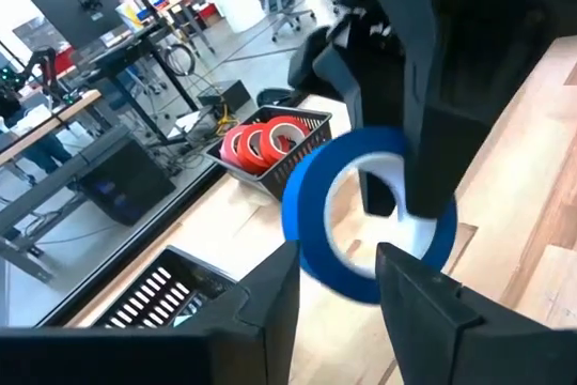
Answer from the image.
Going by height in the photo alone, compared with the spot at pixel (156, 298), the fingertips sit higher.
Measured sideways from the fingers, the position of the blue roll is 11 millimeters right.
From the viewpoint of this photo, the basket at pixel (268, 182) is 357 millimeters away.
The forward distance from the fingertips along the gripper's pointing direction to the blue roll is 19 millimeters.
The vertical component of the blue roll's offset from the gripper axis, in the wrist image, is 30 millimeters up.
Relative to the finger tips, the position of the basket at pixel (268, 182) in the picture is higher.
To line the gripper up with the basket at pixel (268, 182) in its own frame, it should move 50 millimeters left and 54 millimeters down.
